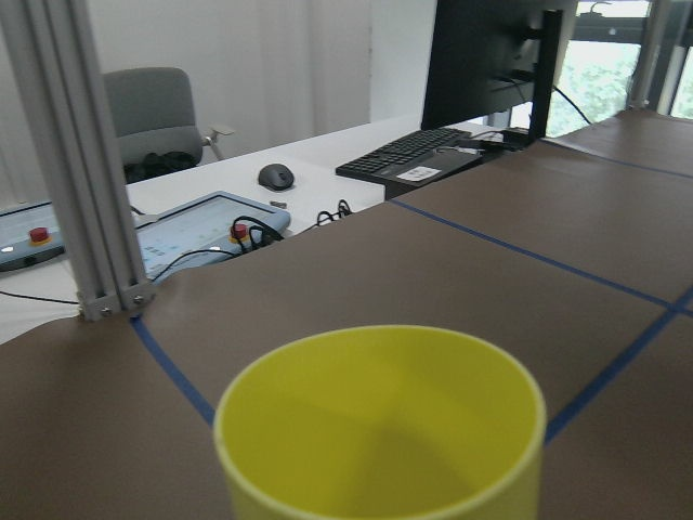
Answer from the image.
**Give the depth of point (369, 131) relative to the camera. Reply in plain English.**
Along the camera's viewing axis, point (369, 131) is 45.7 in out.

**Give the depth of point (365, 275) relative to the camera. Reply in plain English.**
Along the camera's viewing axis, point (365, 275) is 20.9 in out.

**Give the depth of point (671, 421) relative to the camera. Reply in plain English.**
Along the camera's viewing axis, point (671, 421) is 13.8 in out.

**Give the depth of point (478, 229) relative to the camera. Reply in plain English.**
Along the camera's viewing axis, point (478, 229) is 23.9 in out.

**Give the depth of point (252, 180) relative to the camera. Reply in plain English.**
Along the camera's viewing axis, point (252, 180) is 38.4 in out.

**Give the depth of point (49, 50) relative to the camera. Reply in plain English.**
Along the camera's viewing axis, point (49, 50) is 15.7 in out.

